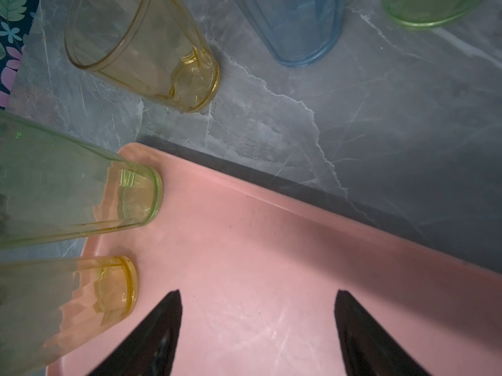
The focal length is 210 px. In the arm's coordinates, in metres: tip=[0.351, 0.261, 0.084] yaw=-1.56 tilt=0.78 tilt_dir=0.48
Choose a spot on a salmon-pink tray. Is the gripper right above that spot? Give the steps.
Salmon-pink tray: at (258, 256)
Where the gripper would land: (291, 273)
Gap right in the image ≈ -0.026 m
Gap up in the image ≈ 0.010 m
Image right, in the arm's axes = (cos(yaw), sin(yaw)) = (cos(-1.56), sin(-1.56)) = (0.011, -1.000)
Image up, in the arm's axes = (-sin(yaw), cos(yaw)) = (1.000, 0.011)
Move = gap right × image right + gap up × image up = -0.026 × (0.011, -1.000) + 0.010 × (1.000, 0.011) = (0.010, 0.026) m
New position = tip + move = (0.351, 0.261) + (0.010, 0.026) = (0.361, 0.287) m
Distance to move = √(0.010² + 0.026²) = 0.028 m
Lined up (within 0.02 m)? 0.028 ≥ 0.02, so no
